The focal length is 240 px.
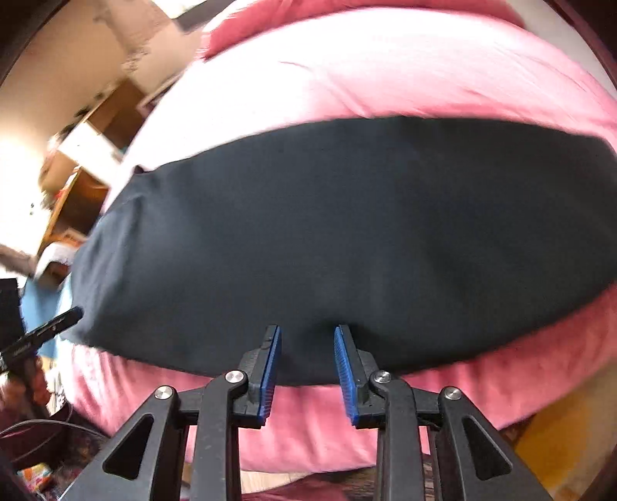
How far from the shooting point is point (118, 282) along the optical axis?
173 millimetres

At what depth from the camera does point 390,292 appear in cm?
11.5

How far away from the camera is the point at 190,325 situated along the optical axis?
0.487ft

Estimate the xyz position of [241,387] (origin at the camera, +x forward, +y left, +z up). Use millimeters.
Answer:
(70, 21, -40)

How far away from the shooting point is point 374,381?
7.3cm

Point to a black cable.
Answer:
[40, 421]

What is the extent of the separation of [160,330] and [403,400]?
0.17 meters

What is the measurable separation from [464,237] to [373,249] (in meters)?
0.06

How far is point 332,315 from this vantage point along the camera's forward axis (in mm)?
122

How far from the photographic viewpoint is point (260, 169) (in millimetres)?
168

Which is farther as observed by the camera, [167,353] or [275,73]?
[275,73]

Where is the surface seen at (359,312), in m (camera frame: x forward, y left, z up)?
(0.118, -0.028, -0.023)

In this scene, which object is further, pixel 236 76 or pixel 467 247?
pixel 236 76

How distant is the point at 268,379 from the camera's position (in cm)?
7.7

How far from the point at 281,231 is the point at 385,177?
0.244ft

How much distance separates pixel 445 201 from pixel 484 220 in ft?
0.09

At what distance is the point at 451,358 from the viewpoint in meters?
0.10

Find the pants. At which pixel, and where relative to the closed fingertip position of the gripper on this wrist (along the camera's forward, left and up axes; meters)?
[347, 231], offset (0.003, -0.023, 0.058)

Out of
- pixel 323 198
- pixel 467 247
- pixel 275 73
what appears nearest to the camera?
pixel 467 247
